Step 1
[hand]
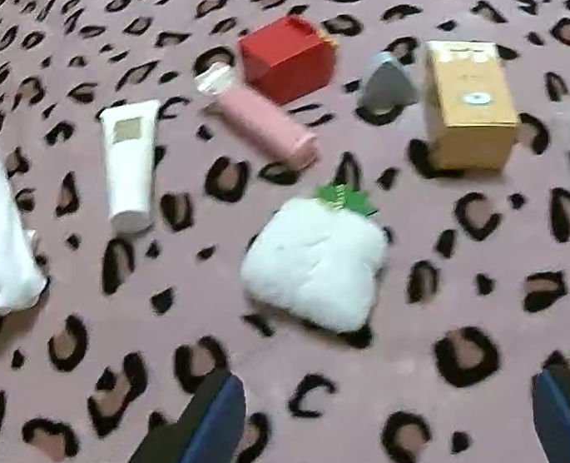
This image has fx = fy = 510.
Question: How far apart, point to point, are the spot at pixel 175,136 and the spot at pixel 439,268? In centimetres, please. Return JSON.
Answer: {"value_cm": 21}

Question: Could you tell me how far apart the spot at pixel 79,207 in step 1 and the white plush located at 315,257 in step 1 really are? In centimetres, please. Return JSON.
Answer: {"value_cm": 18}

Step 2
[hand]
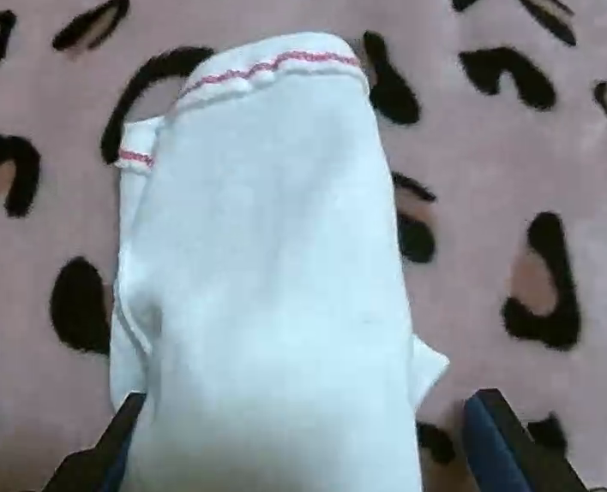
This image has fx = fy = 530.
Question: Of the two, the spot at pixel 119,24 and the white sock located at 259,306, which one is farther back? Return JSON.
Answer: {"value": "spot at pixel 119,24"}

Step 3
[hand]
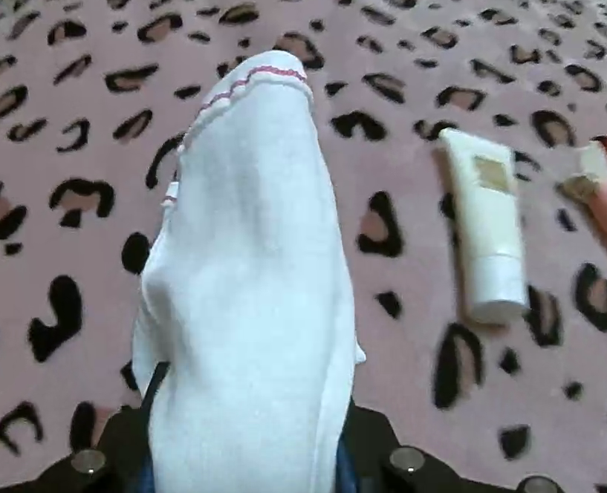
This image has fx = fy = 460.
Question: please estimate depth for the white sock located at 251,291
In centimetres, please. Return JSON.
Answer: {"value_cm": 9}

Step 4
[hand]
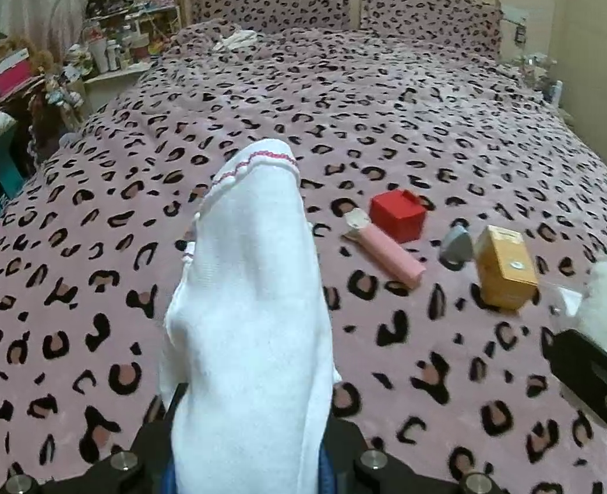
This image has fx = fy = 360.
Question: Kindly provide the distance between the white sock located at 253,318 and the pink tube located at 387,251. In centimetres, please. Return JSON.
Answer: {"value_cm": 29}

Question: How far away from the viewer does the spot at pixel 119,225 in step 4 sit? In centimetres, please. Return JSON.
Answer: {"value_cm": 41}

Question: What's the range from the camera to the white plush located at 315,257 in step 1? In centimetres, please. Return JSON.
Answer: {"value_cm": 27}

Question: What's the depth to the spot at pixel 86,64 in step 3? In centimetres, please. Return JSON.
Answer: {"value_cm": 28}

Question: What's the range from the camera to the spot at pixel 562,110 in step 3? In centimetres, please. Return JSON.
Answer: {"value_cm": 28}

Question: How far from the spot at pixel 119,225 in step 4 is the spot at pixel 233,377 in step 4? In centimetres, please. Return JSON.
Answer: {"value_cm": 40}

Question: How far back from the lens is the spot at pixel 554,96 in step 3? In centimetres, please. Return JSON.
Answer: {"value_cm": 29}

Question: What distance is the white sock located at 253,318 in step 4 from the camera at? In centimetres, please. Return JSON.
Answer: {"value_cm": 9}

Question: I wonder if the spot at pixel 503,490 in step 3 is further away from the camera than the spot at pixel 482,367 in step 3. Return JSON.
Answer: {"value": false}

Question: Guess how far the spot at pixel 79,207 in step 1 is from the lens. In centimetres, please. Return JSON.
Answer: {"value_cm": 35}

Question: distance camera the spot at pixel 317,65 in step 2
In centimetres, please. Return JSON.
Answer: {"value_cm": 11}

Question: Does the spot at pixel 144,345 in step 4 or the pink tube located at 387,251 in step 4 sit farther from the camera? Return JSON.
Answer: {"value": "pink tube located at 387,251 in step 4"}

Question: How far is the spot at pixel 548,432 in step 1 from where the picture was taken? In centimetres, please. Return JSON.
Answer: {"value_cm": 9}

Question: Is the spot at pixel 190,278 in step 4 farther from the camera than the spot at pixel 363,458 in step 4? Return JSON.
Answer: {"value": true}

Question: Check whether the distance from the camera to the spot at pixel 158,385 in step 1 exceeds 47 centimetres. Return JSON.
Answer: {"value": false}

